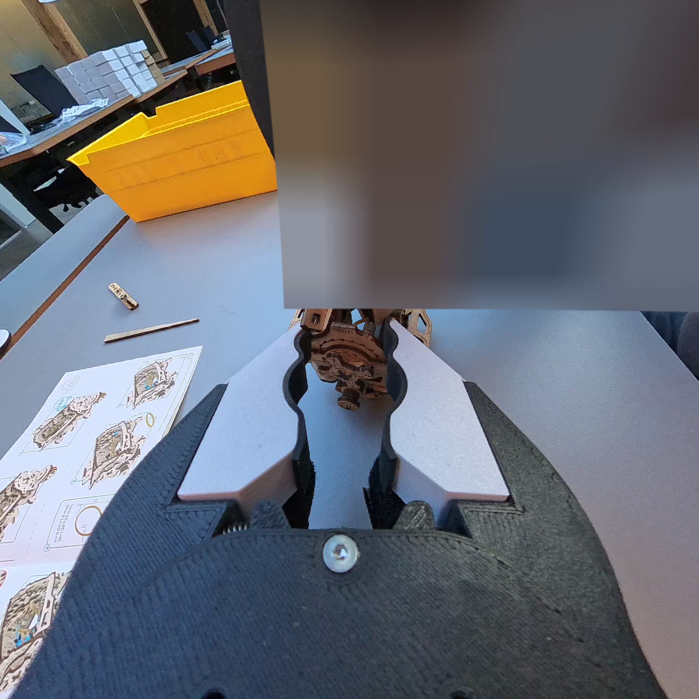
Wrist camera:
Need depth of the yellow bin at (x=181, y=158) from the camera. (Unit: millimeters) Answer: 394 millimeters
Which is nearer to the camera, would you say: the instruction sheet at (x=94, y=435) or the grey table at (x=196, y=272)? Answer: the instruction sheet
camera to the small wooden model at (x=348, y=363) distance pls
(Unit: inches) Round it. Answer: 6 inches
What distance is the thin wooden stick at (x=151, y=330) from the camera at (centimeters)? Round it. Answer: 28 centimeters
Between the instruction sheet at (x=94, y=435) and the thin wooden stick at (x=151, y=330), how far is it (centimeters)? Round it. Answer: 11 centimeters
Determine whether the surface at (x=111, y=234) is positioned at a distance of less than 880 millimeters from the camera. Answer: yep
